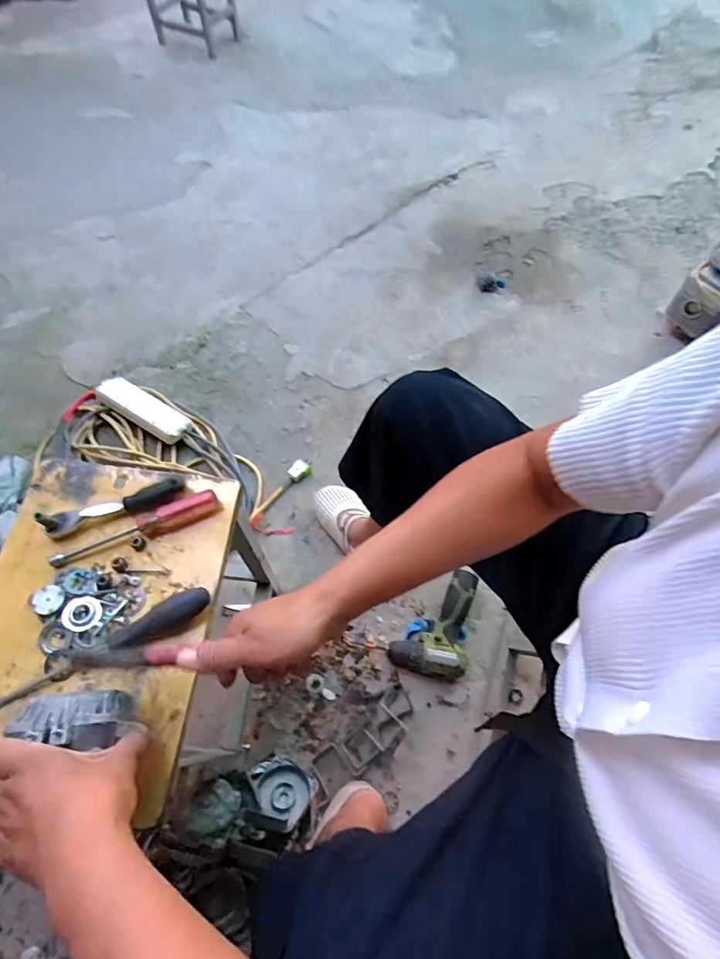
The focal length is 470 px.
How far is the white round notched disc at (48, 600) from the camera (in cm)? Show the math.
Edges: (32, 609), (64, 592)
Physical span across the view ≈ 3.7 cm
Span in pixels = √((64 - 32)² + (609 - 592)²) = 36 px
Depth = focal length × physical span / span in pixels = 470 × 3.7 / 36 = 48.3 cm
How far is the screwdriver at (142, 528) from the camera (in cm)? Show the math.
Edges: (54, 568), (218, 498)
Physical span across the view ≈ 19.1 cm
Span in pixels = √((218 - 54)² + (568 - 498)²) = 178 px
Depth = focal length × physical span / span in pixels = 470 × 19.1 / 178 = 50.4 cm
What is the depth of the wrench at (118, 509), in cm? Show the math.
Edges: (42, 527), (185, 487)
Physical span across the view ≈ 16.0 cm
Span in pixels = √((185 - 42)² + (527 - 487)²) = 148 px
Depth = focal length × physical span / span in pixels = 470 × 16.0 / 148 = 50.8 cm
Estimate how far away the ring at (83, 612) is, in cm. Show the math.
Edges: (60, 614), (102, 614)
Physical span across the view ≈ 4.2 cm
Span in pixels = 102 - 60 = 42 px
Depth = focal length × physical span / span in pixels = 470 × 4.2 / 42 = 47.0 cm
